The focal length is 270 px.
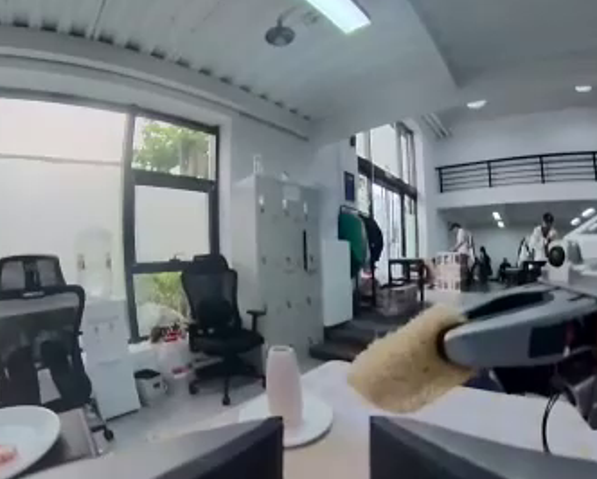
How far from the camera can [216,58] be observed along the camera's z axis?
231.4cm

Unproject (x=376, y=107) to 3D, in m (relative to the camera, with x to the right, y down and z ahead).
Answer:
(0.849, -1.522, 2.914)

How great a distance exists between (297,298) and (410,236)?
315.7 cm

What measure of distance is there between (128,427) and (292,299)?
1763 millimetres

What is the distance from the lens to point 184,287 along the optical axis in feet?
7.338

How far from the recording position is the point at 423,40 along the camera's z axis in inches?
69.86

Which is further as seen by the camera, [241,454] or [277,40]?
[277,40]

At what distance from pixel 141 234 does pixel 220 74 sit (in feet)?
5.665

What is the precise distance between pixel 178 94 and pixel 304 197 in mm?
1604

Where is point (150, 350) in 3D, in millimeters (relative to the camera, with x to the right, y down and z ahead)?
(-1241, 866, 1988)

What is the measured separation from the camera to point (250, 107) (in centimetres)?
290.1

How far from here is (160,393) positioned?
5.986 feet

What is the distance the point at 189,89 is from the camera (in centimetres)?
242.8

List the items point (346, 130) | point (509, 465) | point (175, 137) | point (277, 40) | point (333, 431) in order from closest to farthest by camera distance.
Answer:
point (509, 465), point (333, 431), point (277, 40), point (175, 137), point (346, 130)

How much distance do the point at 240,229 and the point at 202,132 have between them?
1.240 meters

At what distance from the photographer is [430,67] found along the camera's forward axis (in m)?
2.313

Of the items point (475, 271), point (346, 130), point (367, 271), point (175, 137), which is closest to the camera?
point (175, 137)

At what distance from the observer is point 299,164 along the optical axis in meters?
3.437

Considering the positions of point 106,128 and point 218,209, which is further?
point 218,209

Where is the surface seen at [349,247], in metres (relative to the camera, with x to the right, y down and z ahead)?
(0.643, 0.095, 3.383)

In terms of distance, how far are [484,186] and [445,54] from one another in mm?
2999

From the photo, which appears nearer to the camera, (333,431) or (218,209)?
(333,431)

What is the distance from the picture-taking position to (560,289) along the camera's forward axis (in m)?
0.147
